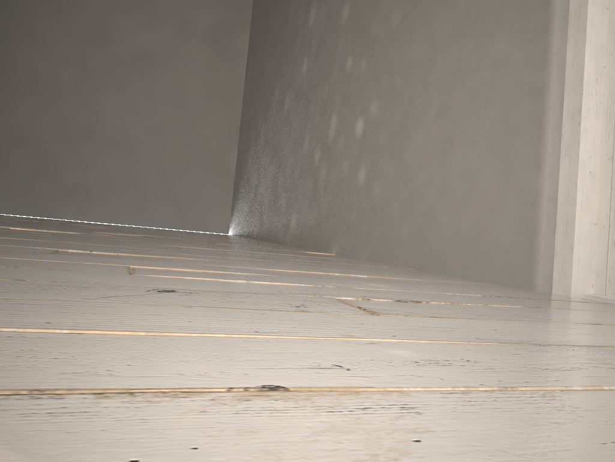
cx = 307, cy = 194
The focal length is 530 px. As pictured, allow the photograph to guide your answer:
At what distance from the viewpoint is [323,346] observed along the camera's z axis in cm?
47

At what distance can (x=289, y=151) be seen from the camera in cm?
372

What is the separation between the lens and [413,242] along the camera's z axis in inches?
78.7

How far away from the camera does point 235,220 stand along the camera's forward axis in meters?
5.27

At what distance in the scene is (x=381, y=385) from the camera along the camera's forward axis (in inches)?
14.2

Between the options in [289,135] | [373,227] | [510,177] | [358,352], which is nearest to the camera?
[358,352]

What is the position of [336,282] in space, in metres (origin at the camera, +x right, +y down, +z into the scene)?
(0.06, 0.18, 1.11)

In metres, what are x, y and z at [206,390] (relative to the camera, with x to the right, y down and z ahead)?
(-0.06, 0.12, 0.32)

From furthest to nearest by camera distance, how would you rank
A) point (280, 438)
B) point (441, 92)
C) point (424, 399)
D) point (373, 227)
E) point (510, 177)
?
point (373, 227) → point (441, 92) → point (510, 177) → point (424, 399) → point (280, 438)

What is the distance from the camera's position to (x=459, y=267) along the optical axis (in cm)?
171

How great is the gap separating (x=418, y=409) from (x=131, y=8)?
571cm

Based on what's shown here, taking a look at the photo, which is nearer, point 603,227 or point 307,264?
point 603,227

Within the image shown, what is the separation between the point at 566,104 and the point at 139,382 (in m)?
1.40

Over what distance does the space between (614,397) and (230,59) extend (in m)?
5.59

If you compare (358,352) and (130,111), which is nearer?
(358,352)

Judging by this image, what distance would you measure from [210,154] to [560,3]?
14.6 ft

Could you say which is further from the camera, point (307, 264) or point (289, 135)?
point (289, 135)

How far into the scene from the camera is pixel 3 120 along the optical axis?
16.2 feet

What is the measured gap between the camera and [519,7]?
1573 mm

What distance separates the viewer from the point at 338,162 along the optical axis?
2818 millimetres

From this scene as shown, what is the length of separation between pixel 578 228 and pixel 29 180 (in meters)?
4.91

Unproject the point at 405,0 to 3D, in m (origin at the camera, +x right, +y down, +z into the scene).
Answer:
(0.42, -0.83, 2.29)

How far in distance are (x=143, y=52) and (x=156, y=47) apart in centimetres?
14
